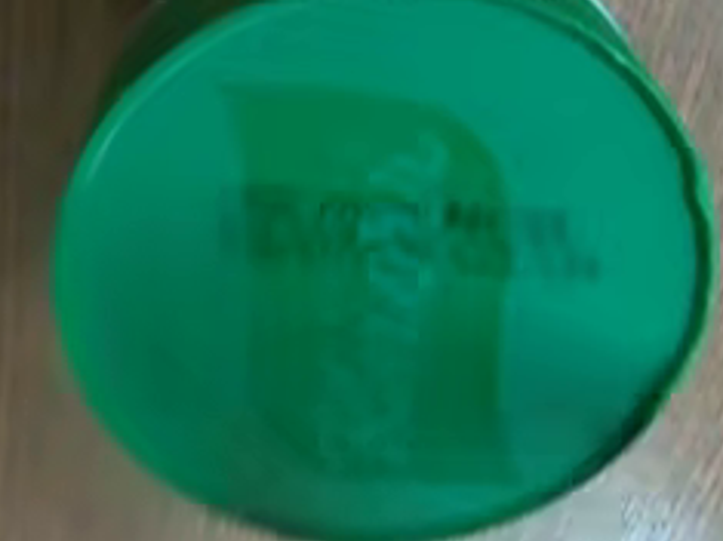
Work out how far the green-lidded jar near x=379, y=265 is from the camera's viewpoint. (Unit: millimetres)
98 millimetres
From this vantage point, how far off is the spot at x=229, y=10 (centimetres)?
8.4 centimetres
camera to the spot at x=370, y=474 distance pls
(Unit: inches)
4.4 inches
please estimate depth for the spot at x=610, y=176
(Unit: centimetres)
9.3 centimetres
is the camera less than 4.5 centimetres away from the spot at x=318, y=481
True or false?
false
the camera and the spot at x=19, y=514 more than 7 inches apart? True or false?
true
